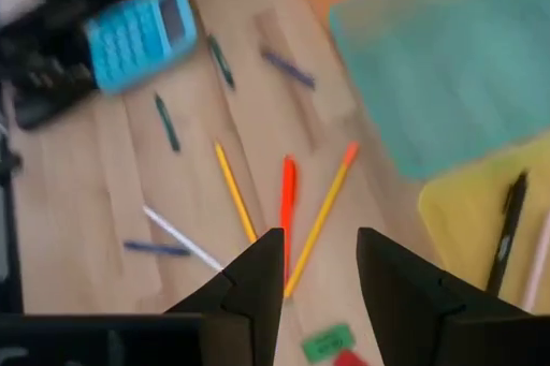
### What forward distance along the tool axis separates the fingertips from the yellow stick at (351,151)?
25.1 centimeters.

### Do I correct left or right to get aligned with the yellow stick at (351,151)?
Right.

